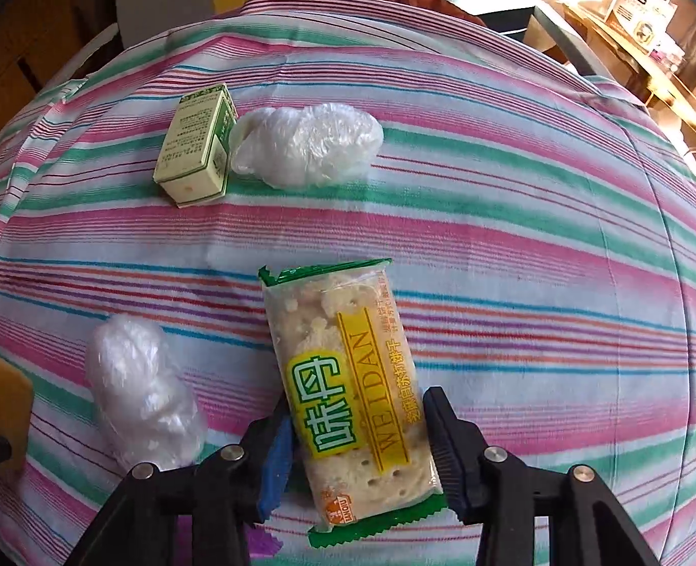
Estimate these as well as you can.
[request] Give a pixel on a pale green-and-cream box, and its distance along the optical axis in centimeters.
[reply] column 195, row 148, 13.2 cm
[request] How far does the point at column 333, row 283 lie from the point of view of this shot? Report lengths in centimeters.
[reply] 11.7
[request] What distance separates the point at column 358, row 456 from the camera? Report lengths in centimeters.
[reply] 9.5
